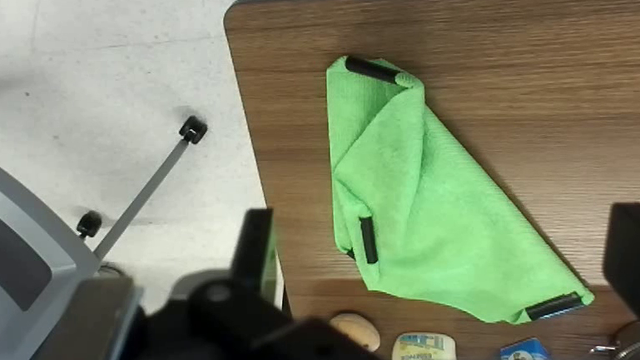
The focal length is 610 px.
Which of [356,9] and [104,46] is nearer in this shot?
[356,9]

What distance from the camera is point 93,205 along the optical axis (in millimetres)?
1730

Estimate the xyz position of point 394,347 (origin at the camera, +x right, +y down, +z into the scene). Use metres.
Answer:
(0.081, 0.182, 0.668)

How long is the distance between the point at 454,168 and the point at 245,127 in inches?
40.08

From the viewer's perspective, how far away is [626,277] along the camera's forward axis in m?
0.150

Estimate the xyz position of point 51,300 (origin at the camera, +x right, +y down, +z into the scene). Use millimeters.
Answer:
(-458, 205, 1065)

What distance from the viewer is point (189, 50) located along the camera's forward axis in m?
1.378

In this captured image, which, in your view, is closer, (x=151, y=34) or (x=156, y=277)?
(x=151, y=34)

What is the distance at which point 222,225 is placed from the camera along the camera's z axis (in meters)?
1.683

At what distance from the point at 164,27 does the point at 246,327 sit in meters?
1.346

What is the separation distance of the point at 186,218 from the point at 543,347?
1.230 meters

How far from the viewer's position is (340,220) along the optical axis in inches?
22.75

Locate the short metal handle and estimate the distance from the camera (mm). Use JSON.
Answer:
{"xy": [603, 349], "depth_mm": 608}

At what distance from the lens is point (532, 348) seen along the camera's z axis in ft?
2.030

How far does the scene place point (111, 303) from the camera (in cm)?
10.8

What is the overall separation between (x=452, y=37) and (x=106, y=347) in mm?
404

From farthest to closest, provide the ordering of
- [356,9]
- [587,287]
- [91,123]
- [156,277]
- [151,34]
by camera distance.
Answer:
[156,277], [91,123], [151,34], [587,287], [356,9]

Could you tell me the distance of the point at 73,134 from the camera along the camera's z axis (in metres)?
1.592
